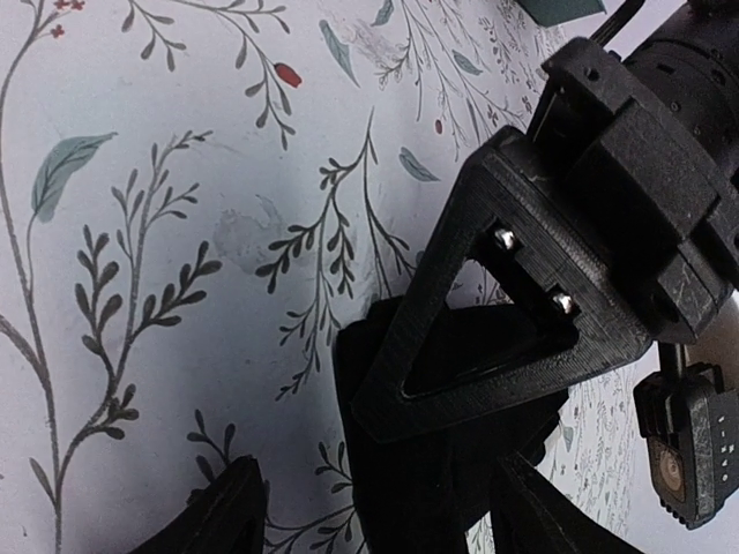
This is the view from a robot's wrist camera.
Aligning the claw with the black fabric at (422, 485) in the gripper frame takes 16 millimeters to the right and 30 millimeters down.
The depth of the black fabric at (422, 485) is 121 millimeters.
